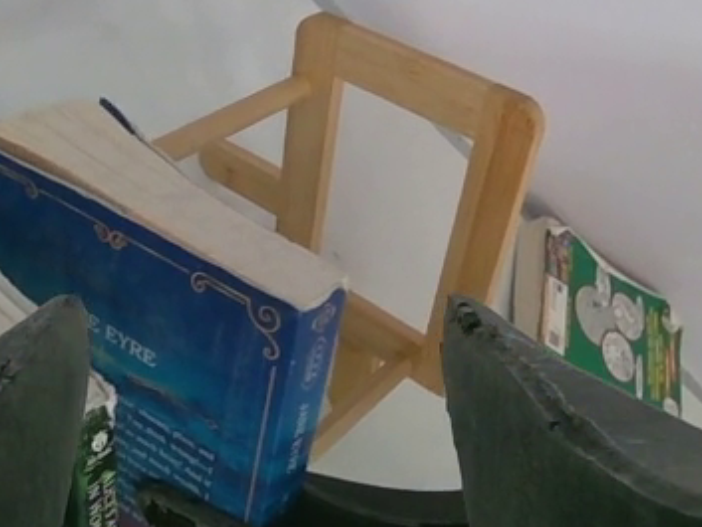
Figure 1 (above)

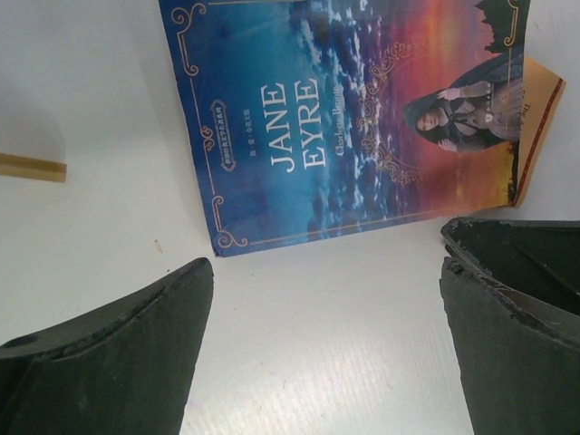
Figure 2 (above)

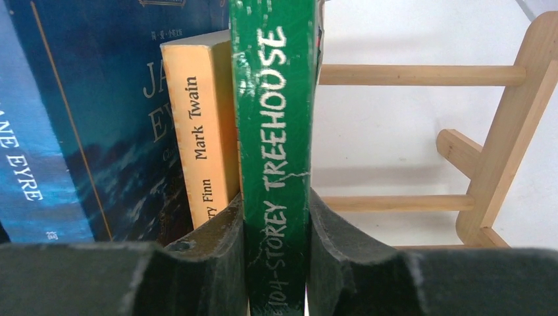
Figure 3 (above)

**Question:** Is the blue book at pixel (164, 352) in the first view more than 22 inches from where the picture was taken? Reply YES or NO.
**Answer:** NO

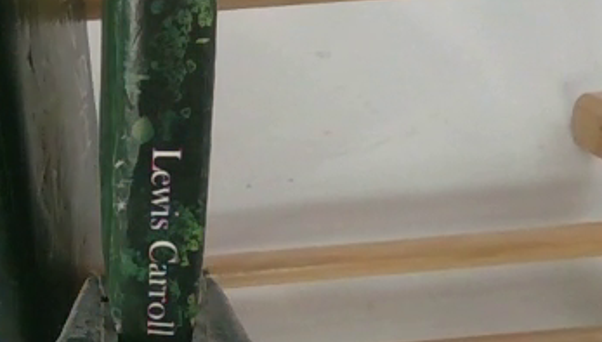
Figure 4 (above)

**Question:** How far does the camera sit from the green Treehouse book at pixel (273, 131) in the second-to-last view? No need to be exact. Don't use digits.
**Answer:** three inches

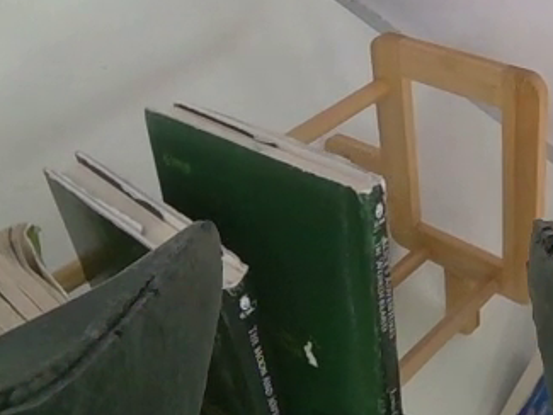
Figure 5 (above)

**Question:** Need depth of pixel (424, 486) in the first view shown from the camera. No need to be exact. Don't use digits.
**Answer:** twenty-five inches

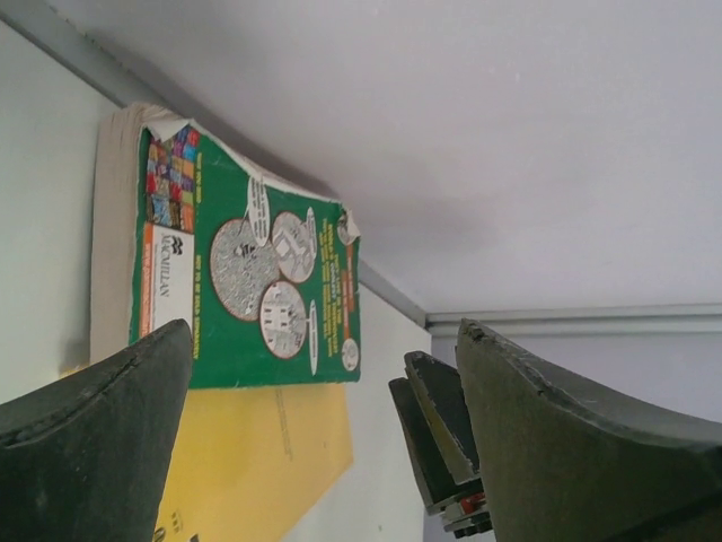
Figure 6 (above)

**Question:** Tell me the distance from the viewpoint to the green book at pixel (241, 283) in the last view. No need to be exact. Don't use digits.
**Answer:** ten inches

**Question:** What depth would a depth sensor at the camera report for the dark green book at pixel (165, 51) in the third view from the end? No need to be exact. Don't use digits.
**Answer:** four inches

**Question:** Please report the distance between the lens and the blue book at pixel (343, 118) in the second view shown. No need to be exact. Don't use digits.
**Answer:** nine inches

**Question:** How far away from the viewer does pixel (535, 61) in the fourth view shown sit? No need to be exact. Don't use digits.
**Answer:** seventeen inches

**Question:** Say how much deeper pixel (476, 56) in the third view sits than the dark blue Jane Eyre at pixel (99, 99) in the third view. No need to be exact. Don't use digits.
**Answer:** eleven inches

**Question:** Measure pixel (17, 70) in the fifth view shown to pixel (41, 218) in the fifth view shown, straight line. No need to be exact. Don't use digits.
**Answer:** five inches

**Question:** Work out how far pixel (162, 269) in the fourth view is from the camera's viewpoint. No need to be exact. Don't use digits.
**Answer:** four inches

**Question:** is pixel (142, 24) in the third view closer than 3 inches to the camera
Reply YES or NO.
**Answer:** NO

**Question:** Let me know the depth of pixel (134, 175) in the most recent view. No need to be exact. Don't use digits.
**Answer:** eight inches

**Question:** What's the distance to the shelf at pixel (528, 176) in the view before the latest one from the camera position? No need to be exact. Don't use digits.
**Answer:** nineteen inches

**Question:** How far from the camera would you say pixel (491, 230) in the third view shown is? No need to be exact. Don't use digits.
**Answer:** ten inches

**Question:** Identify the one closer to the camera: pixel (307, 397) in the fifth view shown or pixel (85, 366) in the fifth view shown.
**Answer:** pixel (85, 366) in the fifth view shown

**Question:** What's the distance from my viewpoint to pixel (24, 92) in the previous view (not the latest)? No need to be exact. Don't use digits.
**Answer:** twenty-three inches

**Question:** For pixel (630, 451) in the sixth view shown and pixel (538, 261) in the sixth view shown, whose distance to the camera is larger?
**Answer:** pixel (538, 261) in the sixth view shown

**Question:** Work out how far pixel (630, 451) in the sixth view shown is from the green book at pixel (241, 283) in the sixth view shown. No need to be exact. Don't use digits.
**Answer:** eight inches

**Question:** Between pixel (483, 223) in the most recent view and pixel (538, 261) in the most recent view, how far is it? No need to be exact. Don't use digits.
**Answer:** four inches

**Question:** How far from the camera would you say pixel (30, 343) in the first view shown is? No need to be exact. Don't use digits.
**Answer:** five inches

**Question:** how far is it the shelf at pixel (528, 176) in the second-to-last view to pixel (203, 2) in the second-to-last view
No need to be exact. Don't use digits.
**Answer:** fourteen inches

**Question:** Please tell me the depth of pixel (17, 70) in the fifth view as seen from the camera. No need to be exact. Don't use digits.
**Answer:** twenty-three inches

